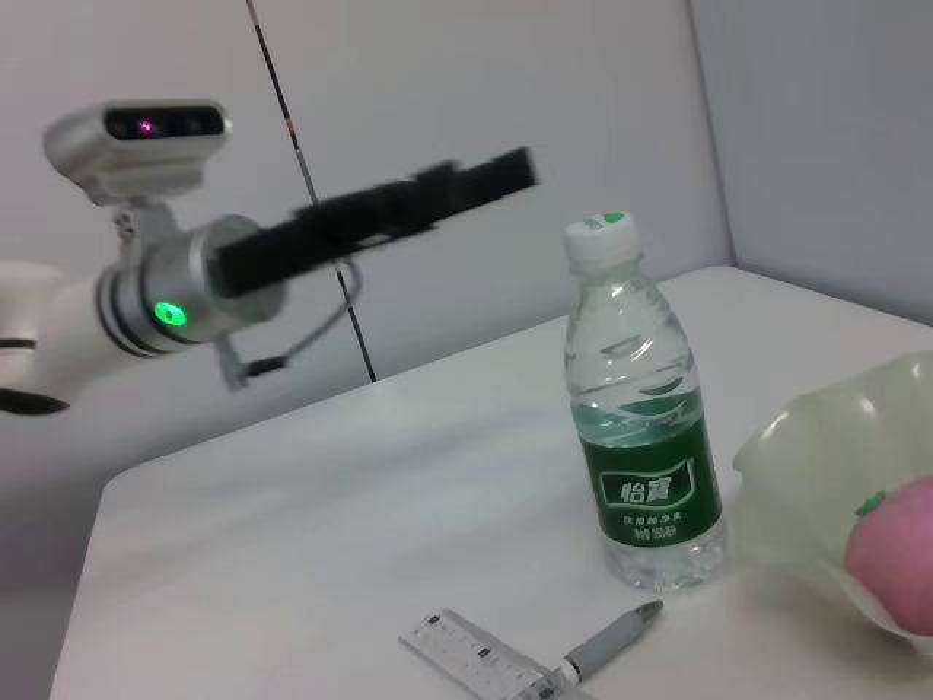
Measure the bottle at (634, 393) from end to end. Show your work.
Physical span ≈ 18.1 cm
Opposite edges: (601, 216), (672, 590)
Span in pixels = √((672 - 601)² + (590 - 216)²) = 381 px
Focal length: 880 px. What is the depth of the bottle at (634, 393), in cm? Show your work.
Depth = focal length × physical span / span in pixels = 880 × 18.1 / 381 = 41.8 cm
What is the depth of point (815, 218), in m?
0.723
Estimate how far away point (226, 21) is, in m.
0.710
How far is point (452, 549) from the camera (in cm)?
50.7
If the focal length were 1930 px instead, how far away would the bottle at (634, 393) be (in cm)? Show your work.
Depth = focal length × physical span / span in pixels = 1930 × 18.1 / 381 = 91.7 cm
